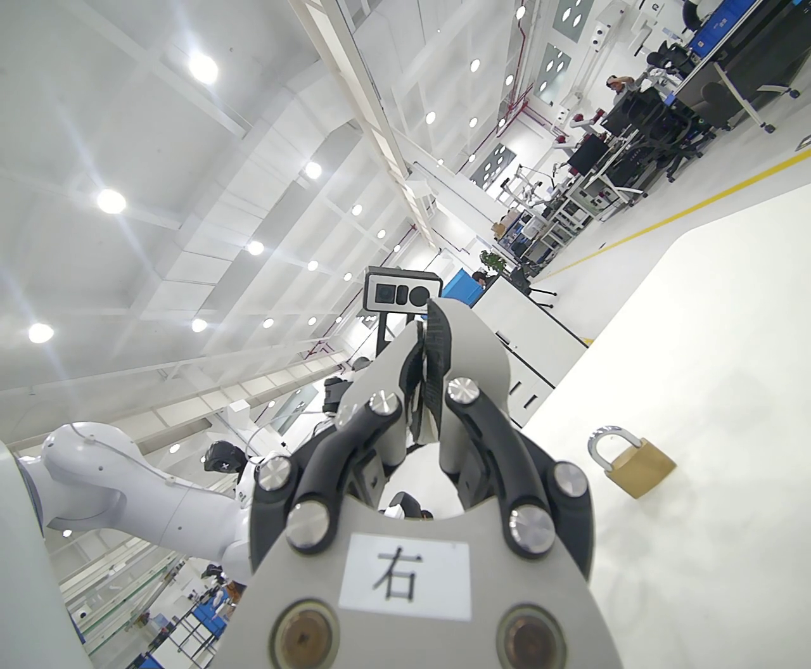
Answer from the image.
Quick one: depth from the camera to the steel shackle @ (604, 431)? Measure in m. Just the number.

0.243

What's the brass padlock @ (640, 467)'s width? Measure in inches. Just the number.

1.7

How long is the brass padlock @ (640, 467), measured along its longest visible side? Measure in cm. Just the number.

6.3

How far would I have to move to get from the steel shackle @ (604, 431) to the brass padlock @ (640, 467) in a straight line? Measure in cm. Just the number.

3.9

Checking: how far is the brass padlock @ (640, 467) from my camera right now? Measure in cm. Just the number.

23.2

